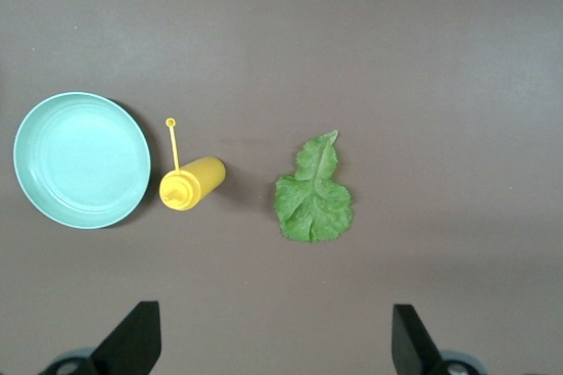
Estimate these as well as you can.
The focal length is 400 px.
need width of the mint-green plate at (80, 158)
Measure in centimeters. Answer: 20.0
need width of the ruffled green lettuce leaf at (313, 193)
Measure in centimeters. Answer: 9.7
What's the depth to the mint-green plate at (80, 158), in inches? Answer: 23.0
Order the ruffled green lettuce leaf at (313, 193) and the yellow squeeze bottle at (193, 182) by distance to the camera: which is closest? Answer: yellow squeeze bottle
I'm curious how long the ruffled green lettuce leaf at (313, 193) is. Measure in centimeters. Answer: 14.1
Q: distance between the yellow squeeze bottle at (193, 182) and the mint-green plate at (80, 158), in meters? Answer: 0.251
